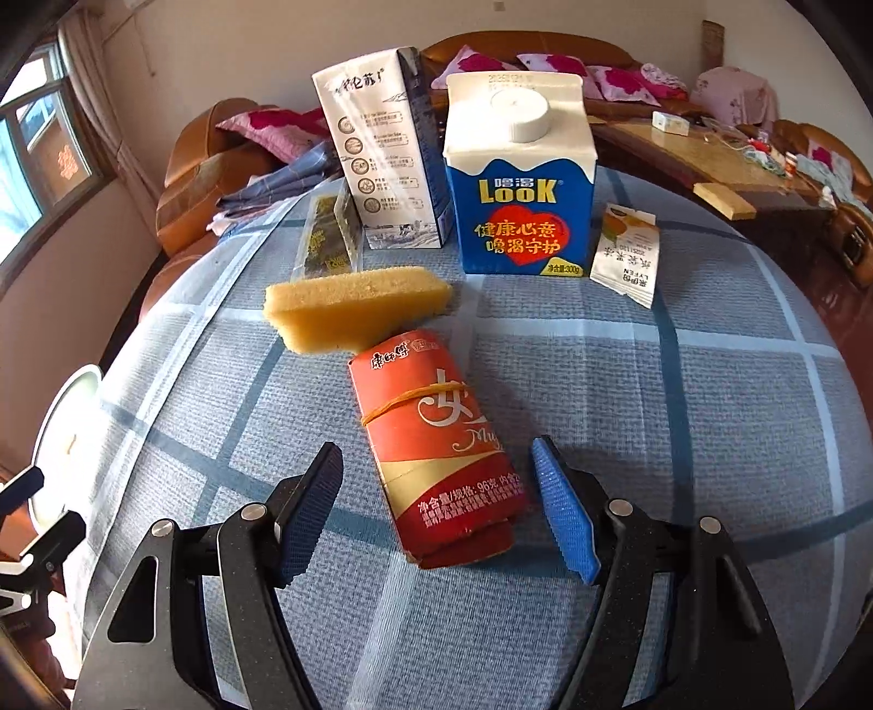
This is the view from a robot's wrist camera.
At what distance from the camera does the yellow sponge appear (mm)? Answer: 148
Wider than 23 mm? I mean the red rolled snack wrapper. Yes or no? Answer: yes
What's the depth to the red rolled snack wrapper (mm)? Answer: 108
how far is it the grey checked tablecloth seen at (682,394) to the small sachet seen at (628,257)
I need it in mm. Answer: 80
Who's farther from the camera here, the white carton seen at (382,148) or the blue Look carton seen at (519,181)? Answer: white carton
Which is the more faraway one, the small sachet or the grey checked tablecloth? Answer: small sachet
